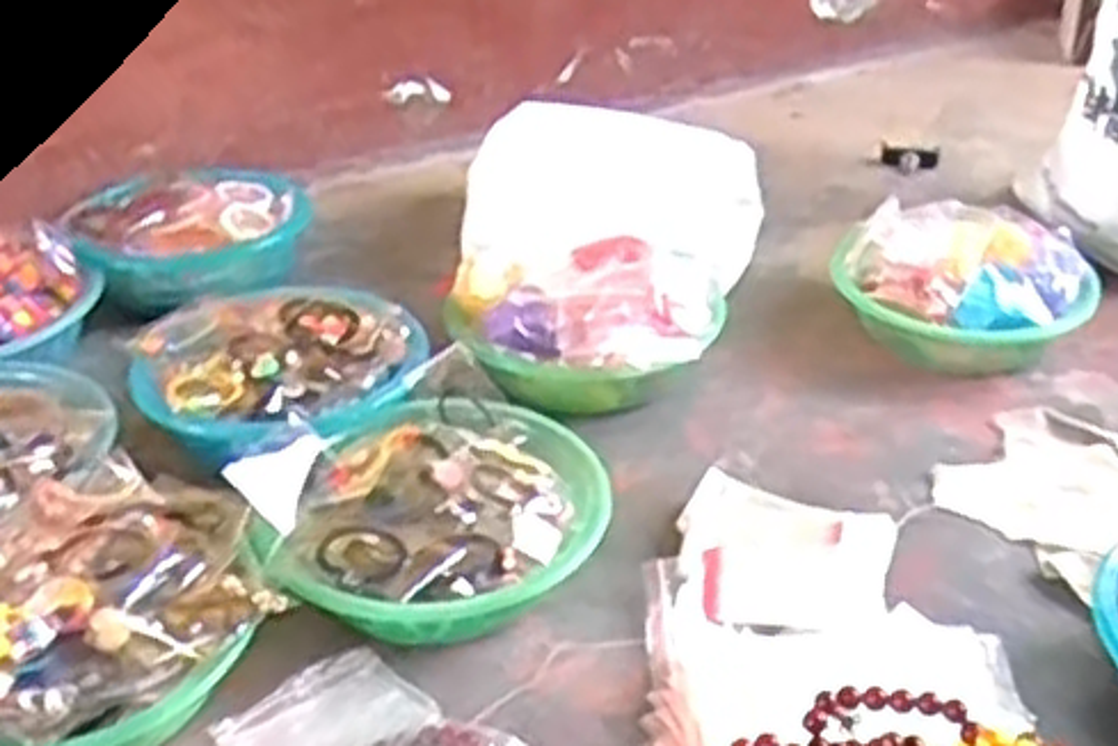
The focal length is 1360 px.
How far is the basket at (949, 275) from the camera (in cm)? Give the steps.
Endpoints: (829, 261), (1101, 303)
Physical span ≈ 25.3 cm
Span in the image = sqrt((1101 - 829)^2 + (303 - 261)^2) = 275 px
Depth = focal length * physical span / span in the image = 1360 * 25.3 / 275 = 125.1 cm
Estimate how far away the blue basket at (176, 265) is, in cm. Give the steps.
Endpoints: (80, 261), (312, 200)
Physical span ≈ 23.1 cm
Span in the image = sqrt((312 - 80)^2 + (261 - 200)^2) = 240 px
Depth = focal length * physical span / span in the image = 1360 * 23.1 / 240 = 130.9 cm
